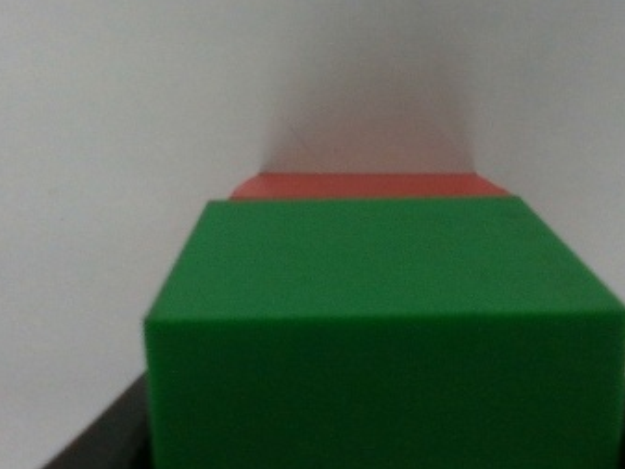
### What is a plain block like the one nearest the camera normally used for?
It is normally used for stacking or building.

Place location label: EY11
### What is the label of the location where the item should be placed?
The item should go to the location labelled EY11.

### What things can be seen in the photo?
A green block, a red block partly hidden behind it, a pale surface and a dark blurry shape at the lower left are in view.

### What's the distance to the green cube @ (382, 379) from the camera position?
The green cube @ (382, 379) sits about 9.3 cm away.

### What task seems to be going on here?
Stacking blocks, it seems

